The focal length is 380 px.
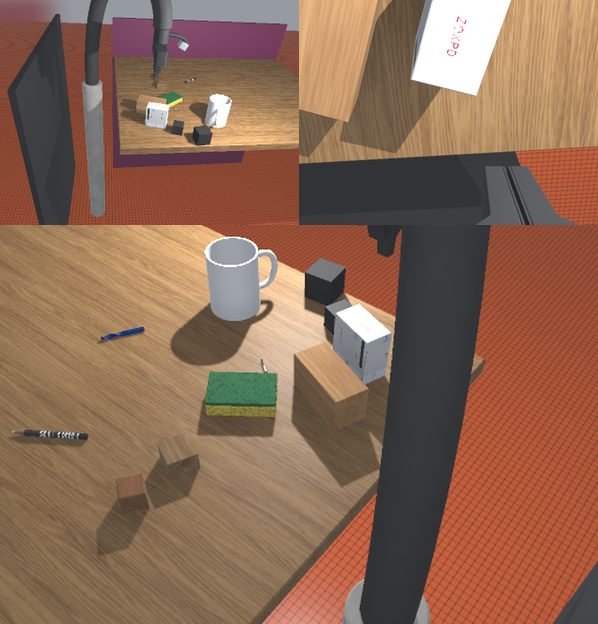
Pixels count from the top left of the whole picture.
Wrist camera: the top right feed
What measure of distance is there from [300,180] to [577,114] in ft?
2.11

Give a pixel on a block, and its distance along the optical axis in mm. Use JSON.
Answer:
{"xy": [328, 43], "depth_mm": 239}

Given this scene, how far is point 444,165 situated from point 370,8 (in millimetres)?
619

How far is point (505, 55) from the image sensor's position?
31.0 centimetres

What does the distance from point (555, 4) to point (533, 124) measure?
10.5 cm

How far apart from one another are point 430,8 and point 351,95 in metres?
0.09

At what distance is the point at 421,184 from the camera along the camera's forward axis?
766 millimetres

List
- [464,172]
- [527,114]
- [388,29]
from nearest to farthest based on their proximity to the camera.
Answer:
[388,29]
[527,114]
[464,172]

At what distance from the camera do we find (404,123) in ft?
1.10

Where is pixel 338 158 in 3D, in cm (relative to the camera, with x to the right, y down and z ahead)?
(-10.3, 4.4, 34.9)

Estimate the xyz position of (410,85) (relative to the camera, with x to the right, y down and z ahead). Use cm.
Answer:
(-3.2, -2.3, 31.8)

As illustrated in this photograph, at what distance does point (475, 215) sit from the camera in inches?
26.94

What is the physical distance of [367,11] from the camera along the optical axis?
0.757ft

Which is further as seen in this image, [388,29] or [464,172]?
[464,172]

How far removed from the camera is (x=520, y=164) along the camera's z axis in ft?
4.77

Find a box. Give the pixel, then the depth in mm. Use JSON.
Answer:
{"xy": [460, 31], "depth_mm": 216}

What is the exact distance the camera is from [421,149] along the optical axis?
13.70 inches

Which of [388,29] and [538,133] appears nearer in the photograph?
[388,29]

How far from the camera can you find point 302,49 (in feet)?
0.79
